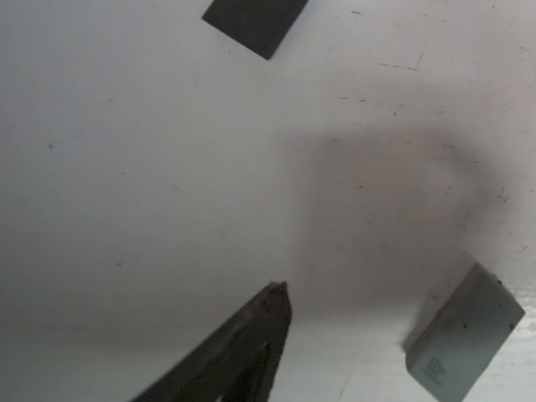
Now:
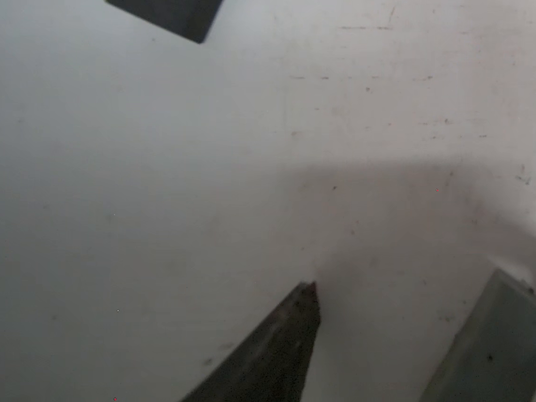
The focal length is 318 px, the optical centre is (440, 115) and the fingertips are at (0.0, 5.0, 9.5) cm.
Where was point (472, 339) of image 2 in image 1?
[453, 312]
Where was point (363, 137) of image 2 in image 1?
[386, 150]
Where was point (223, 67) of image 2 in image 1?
[284, 81]
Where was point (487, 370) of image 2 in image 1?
[462, 336]
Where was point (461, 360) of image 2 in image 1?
[443, 327]
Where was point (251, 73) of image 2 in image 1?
[305, 89]
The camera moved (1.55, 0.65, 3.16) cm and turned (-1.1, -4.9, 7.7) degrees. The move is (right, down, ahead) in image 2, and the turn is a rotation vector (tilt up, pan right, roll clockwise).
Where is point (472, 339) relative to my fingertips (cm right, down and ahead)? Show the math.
In image 1: (453, 312)
Lens distortion: small
With the camera's turn undone = (453, 312) rotated by (1.1, 4.9, -7.7) degrees = (506, 300)
Parallax in y = 300 - 339 = -39 px
Pixels from centre = 300 - 115 = 185 px
Depth = (focal length * move down - pixels from centre * move ahead) / parallax = (318 * 0.65 - 185 * 3.16) / (-39) = (206.7 - 584.6) / (-39) = -377.9 / (-39) = 9.7 cm
Right of the camera: about 1.0 cm
Down from the camera: about 6.4 cm
From the fingertips = (right, down, depth) - fingertips = (1.0, 6.4, 9.7) - (0.0, 5.0, 9.5) = (1.0, 1.4, 0.2) cm
Between the fingers? maybe
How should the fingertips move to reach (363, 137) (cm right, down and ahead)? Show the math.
In image 1: (386, 150)
Lens distortion: small
With the camera's turn undone = (386, 150) rotated by (1.1, 4.9, -7.7) degrees = (418, 149)
Parallax in x = 418 - 363 = 55 px
Pixels from centre = 418 - 440 = -22 px
Depth = (focal length * move right - pixels from centre * move ahead) / parallax = (318 * 1.55 - (-22) * 3.16) / 55 = (492.9 - (-69.52)) / 55 = 562.42 / 55 = 10.2 cm
Right of the camera = (x - centre x) * depth / focal length = (363 - 440) * 10.2 / 318 = -2.5 cm
Down from the camera = (y - centre y) * depth / focal length = (137 - 115) * 10.2 / 318 = 0.7 cm
From the fingertips = (right, down, depth) - fingertips = (-2.5, 0.7, 10.2) - (0.0, 5.0, 9.5) = (-2.5, -4.3, 0.7) cm
Between the fingers? no
